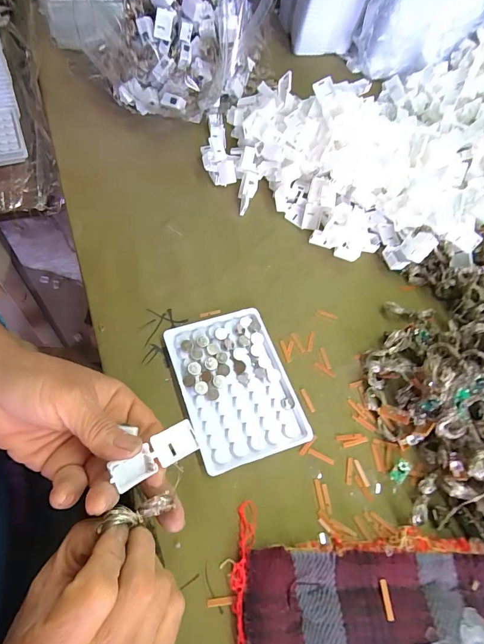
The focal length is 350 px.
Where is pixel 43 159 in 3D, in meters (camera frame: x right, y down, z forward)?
(-0.268, -0.218, 0.443)

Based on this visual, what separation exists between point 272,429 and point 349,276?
194 mm

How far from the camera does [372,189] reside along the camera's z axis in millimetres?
404

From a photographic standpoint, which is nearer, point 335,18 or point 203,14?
point 203,14

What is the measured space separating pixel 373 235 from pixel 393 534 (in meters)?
0.294

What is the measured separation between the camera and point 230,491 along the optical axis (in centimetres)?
27.7

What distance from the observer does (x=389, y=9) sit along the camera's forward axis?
0.503m

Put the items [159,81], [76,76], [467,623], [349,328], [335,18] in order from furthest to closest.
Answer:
1. [335,18]
2. [76,76]
3. [159,81]
4. [349,328]
5. [467,623]

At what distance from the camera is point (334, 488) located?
11.70 inches

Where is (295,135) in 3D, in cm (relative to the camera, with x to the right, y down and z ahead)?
(5.6, -20.7, 39.9)

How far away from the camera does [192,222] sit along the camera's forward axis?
0.388 m

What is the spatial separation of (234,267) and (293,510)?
23.0 centimetres

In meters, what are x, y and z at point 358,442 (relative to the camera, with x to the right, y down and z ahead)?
(0.096, 0.103, 0.317)

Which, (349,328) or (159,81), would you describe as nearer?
(349,328)

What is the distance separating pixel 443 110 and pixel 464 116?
28 mm

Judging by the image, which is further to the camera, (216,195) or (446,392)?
(216,195)

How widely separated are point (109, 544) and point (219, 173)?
0.376 m

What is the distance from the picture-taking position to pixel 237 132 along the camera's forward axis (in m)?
0.449

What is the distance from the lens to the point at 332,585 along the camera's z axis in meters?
0.252

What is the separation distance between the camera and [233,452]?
28.8 cm

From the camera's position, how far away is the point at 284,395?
1.037 ft

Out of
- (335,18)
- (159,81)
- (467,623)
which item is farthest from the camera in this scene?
(335,18)

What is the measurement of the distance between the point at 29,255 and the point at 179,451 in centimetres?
103.3
